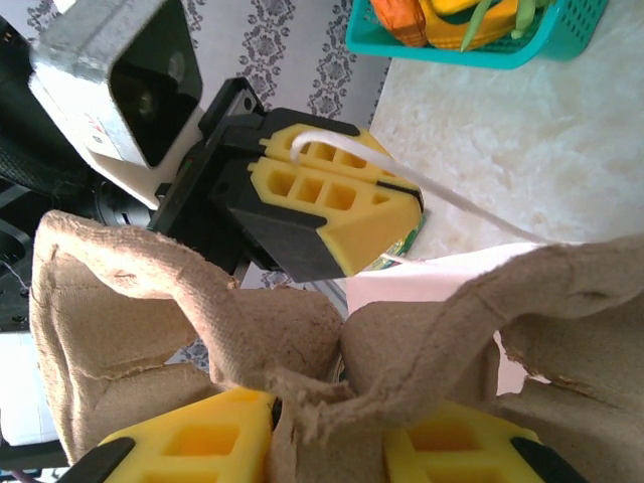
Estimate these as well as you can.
As the crow flies, the teal basket @ (453,48) to the spot at (151,33) is 0.40 meters.
As the crow flies, the spot at (481,249) to the spot at (239,329) is 0.47 meters.
As the crow flies, the spot at (465,149) to the spot at (166,193) is 0.45 meters.
As the crow flies, the spot at (517,25) to the spot at (494,148) is 0.15 meters.
Between the spot at (481,249) and the spot at (151,33), the lens is nearest to the spot at (151,33).
